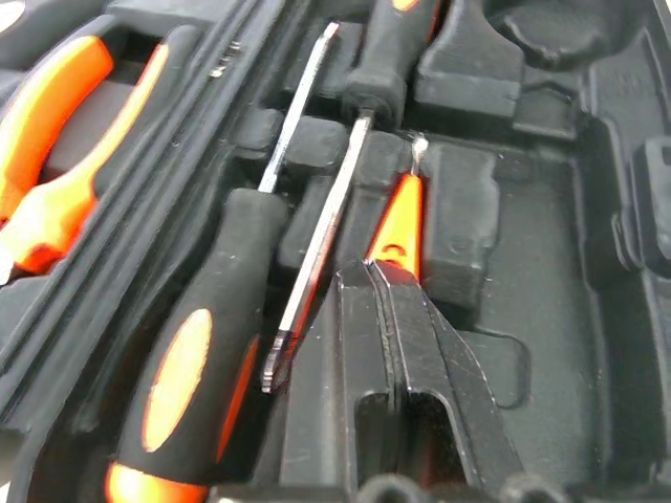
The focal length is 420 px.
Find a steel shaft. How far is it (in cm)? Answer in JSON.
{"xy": [326, 241], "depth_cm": 11.3}
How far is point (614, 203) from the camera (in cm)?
11.4
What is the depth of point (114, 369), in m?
0.095
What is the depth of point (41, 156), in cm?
13.1
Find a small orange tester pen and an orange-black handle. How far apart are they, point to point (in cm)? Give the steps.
Small orange tester pen: at (399, 219), depth ≈ 11.3 cm
Orange-black handle: at (199, 368), depth ≈ 9.1 cm
Gap across the image ≈ 5.9 cm
Depth gap = 11.3 − 9.1 = 2.2 cm
Straight-line distance = √(gap across the image² + depth gap²) = √(5.9² + 2.2²) = 6.3 cm
